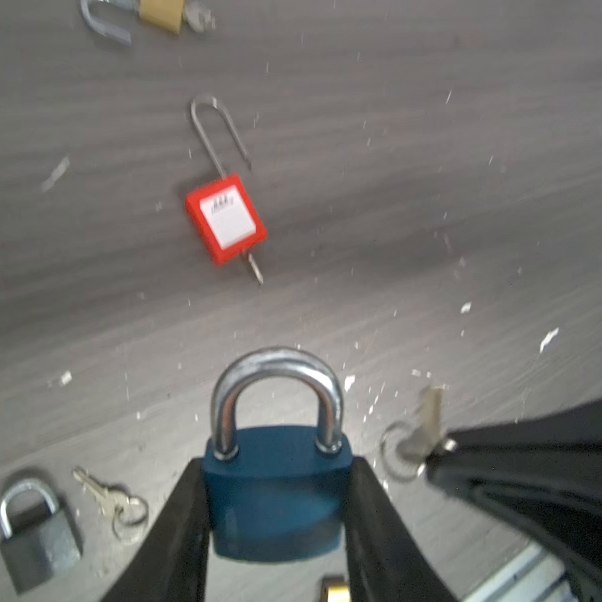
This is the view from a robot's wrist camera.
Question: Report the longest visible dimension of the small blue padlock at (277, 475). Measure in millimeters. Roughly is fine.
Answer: It comes to about 53 mm.

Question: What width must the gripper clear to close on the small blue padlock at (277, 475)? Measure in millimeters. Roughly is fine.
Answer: Best guess: 37 mm.

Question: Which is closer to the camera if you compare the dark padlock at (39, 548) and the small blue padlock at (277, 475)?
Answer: The small blue padlock is in front.

